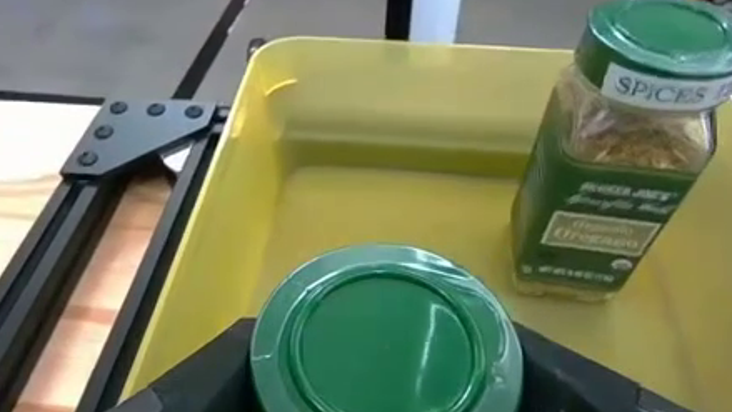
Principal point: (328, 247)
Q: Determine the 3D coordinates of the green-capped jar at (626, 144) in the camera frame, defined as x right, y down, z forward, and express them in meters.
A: (0.086, -0.030, 0.155)
